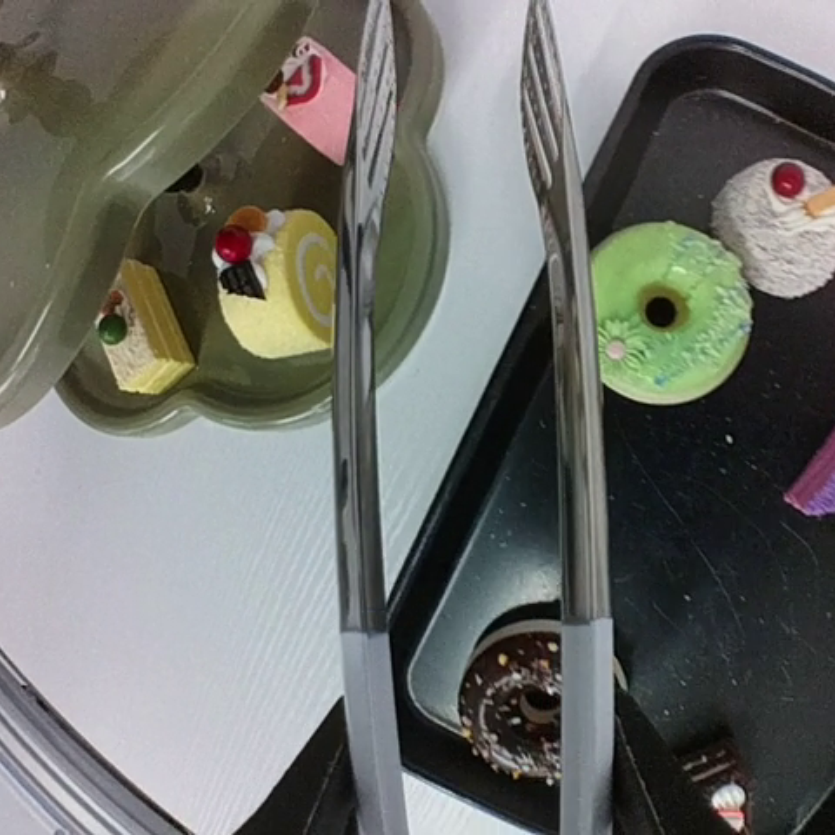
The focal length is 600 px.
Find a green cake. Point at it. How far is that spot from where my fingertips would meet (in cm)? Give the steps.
Where the fingertips would meet: pixel (484, 723), depth ≈ 9.3 cm
Green cake: pixel (672, 300), depth ≈ 20.7 cm
Ahead = object depth - fingertip depth = 20.7 - 9.3 = 11.4 cm
Right of the fingertips ≈ 6.7 cm
Down from the fingertips ≈ -9.5 cm
Distance = sqrt(ahead^2 + right^2 + down^2) = sqrt(11.4^2 + 6.7^2 + (-9.5)^2) = 16.3 cm
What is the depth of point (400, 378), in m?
0.253
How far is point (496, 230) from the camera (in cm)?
24.6
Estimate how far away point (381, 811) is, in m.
0.069
